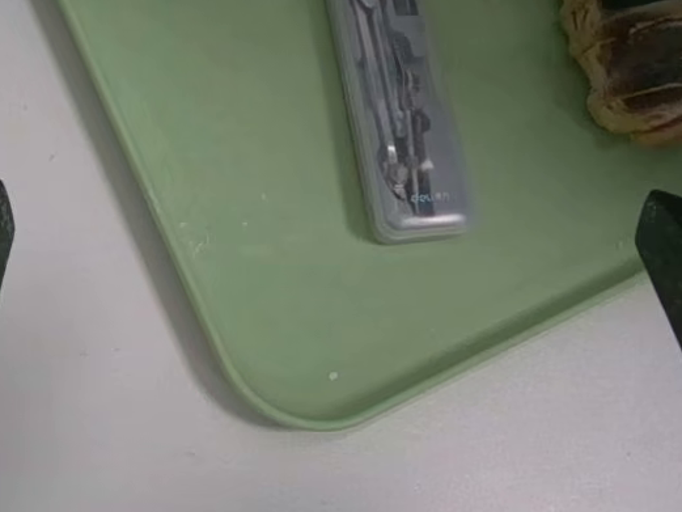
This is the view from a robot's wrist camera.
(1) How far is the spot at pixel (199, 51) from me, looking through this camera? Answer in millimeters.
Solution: ~289 mm
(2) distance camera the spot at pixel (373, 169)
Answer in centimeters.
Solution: ~28.5 cm
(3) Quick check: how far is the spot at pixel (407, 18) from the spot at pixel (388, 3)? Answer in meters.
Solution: ~0.009 m
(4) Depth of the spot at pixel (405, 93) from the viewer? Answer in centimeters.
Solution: ~29.6 cm
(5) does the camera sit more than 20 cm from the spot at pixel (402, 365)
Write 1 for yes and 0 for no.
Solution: 1
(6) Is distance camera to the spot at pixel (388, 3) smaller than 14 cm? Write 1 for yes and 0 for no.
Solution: 0
